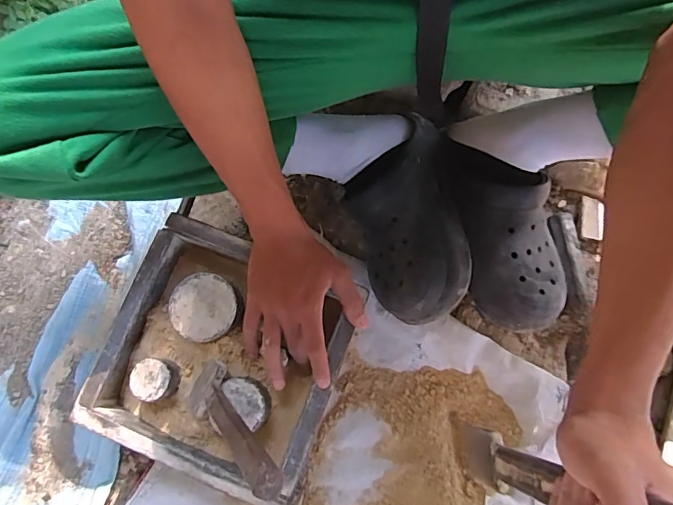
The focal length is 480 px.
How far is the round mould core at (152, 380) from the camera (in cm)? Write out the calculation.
Endpoints: (149, 357), (149, 403)
Actual size ≈ 4.8 cm
Size in the image = 403 - 357 = 46 px
Depth = focal length · actual size / size in the image = 480 · 4.8 / 46 = 50.1 cm
